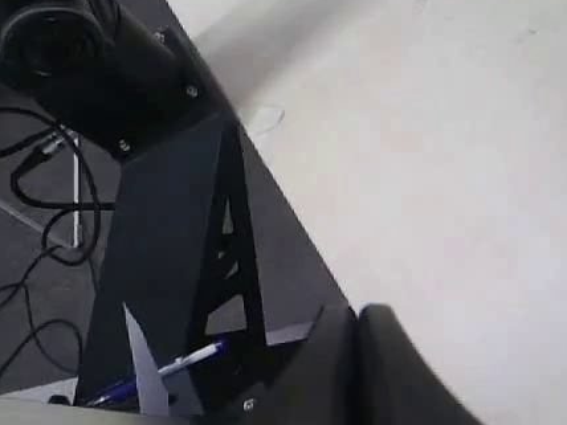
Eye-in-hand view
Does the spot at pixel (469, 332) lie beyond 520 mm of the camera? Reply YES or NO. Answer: NO.
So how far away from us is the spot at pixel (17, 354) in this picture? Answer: 185.9 cm.
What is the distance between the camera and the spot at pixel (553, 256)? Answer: 40.3 cm.
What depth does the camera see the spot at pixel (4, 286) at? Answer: 197.9 cm.
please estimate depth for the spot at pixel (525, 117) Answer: 44.2 cm.
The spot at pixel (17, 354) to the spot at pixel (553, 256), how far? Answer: 173.9 cm.
